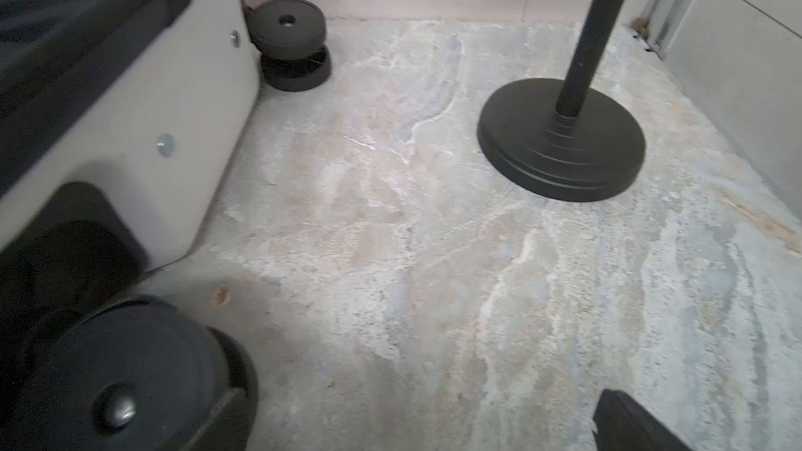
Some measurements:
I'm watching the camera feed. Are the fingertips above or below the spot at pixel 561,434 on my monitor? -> above
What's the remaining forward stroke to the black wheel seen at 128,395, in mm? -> approximately 15 millimetres
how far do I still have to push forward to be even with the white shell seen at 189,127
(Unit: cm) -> approximately 12.3 centimetres
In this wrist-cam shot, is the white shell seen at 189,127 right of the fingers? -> no
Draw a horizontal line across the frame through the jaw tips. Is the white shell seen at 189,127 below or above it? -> above
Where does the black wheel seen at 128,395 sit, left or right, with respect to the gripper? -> left
